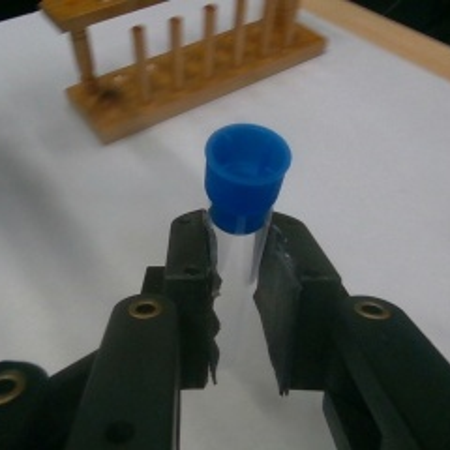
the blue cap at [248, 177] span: 2 centimetres
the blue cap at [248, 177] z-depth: 7 centimetres
